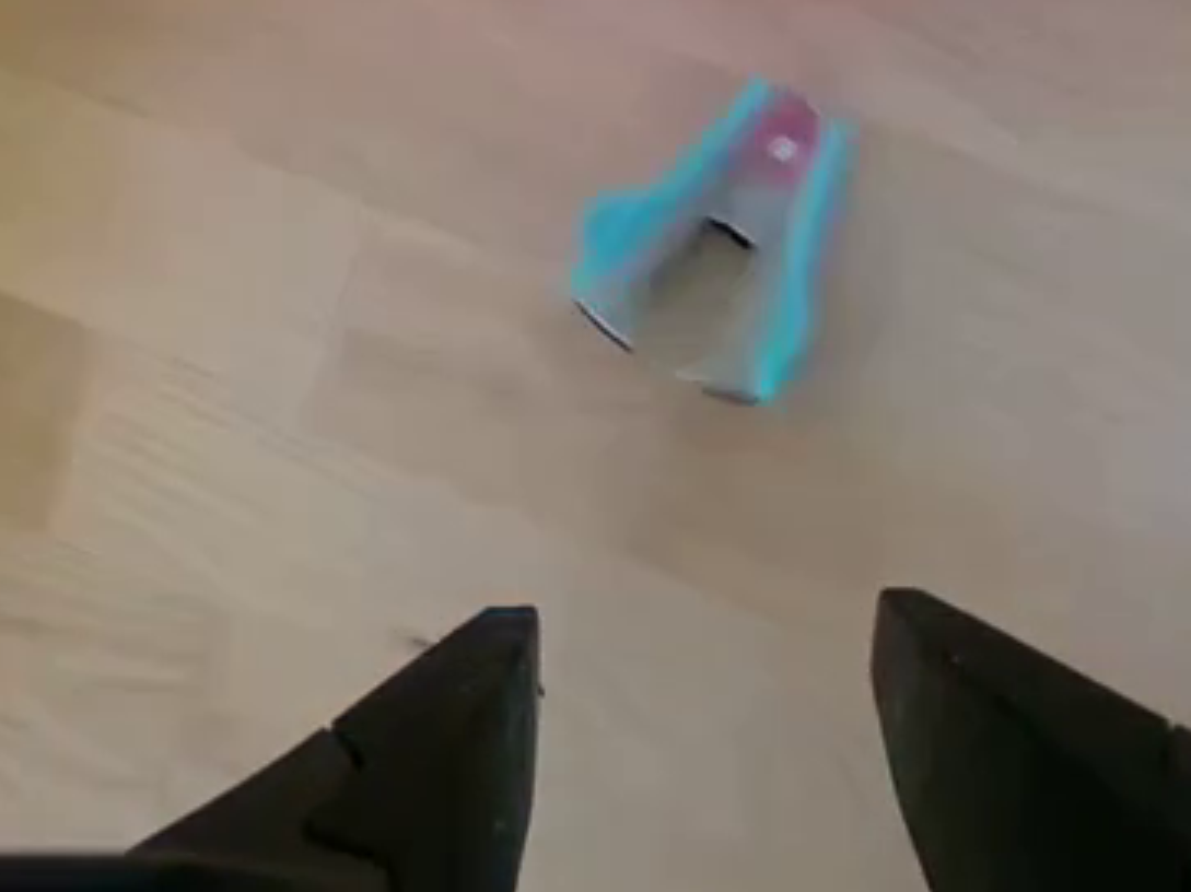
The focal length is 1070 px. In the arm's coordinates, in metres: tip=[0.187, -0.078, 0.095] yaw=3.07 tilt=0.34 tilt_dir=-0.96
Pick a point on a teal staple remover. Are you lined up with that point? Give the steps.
Teal staple remover: at (703, 283)
Spot straight below the gripper: (770, 505)
Offset right in the image ≈ -0.012 m
Offset up in the image ≈ 0.041 m
Image right, in the arm's axes = (cos(yaw), sin(yaw)) = (cos(3.07), sin(3.07)) = (-0.997, 0.072)
Image up, in the arm's axes = (-sin(yaw), cos(yaw)) = (-0.072, -0.997)
Move = offset right * image right + offset up * image up = -0.012 * (-0.997, 0.072) + 0.041 * (-0.072, -0.997) = (0.009, -0.042) m
Goal = tip + move = (0.187, -0.078) + (0.009, -0.042) = (0.196, -0.120) m
Length of the move = sqrt(0.009^2 + (-0.042)^2) = 0.043 m
Lined up (within 0.02 m)? 0.043 >= 0.02, so no
